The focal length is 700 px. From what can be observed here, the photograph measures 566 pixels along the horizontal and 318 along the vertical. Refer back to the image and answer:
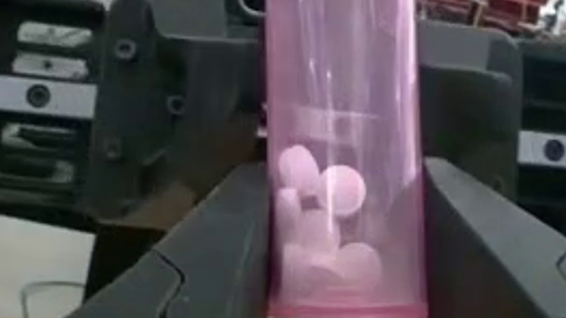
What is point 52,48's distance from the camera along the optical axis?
0.627 feet

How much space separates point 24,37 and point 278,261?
0.418ft

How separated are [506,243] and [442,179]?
0.069 ft

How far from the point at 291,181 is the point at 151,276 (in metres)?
0.032

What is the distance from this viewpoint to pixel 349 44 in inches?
3.86

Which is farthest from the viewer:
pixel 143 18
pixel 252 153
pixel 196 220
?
pixel 143 18

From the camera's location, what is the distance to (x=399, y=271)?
9.6 cm

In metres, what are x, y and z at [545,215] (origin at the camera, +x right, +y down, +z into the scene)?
(0.076, 0.016, 0.207)

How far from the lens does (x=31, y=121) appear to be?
18.5cm

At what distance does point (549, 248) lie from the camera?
0.250 ft

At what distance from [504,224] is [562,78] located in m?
0.138

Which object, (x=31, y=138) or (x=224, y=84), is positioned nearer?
(x=224, y=84)

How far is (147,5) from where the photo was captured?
17.5 cm

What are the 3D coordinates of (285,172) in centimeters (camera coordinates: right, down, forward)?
(0.0, 0.2, 9.8)

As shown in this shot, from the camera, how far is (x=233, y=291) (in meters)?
0.070

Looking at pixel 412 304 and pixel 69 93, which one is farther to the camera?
pixel 69 93

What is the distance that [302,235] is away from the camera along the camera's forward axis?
0.096 meters

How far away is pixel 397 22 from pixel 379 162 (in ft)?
0.068

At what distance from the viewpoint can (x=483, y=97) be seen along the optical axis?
144 mm

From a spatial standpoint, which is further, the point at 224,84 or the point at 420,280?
the point at 224,84

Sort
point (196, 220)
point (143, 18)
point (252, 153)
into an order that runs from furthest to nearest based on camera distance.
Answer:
point (143, 18) → point (252, 153) → point (196, 220)

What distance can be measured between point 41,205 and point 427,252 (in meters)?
0.123

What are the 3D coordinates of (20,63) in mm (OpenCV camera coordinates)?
(-72, -26, 187)
